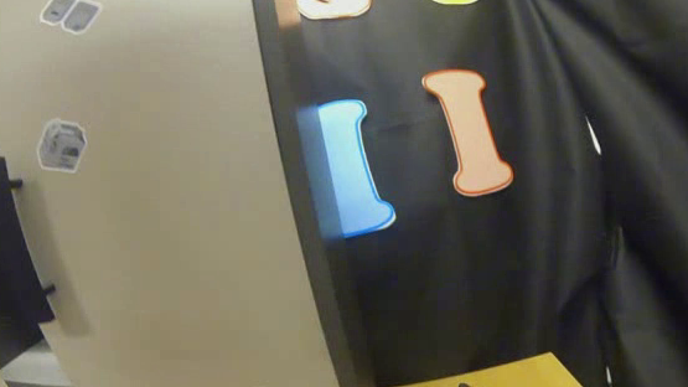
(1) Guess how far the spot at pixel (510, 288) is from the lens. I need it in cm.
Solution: It's 86.2 centimeters away.
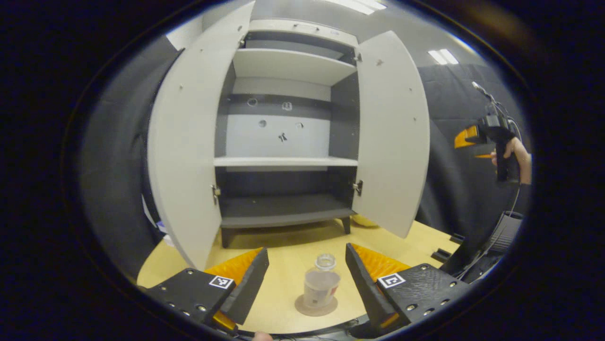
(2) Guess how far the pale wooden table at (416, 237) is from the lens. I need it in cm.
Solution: It's 46.2 centimeters away.
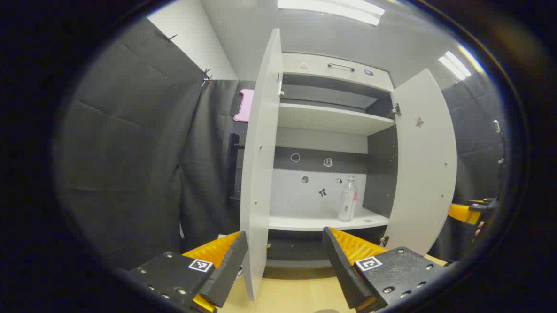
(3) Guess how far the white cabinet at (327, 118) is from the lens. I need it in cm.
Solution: It's 59.1 centimeters away.
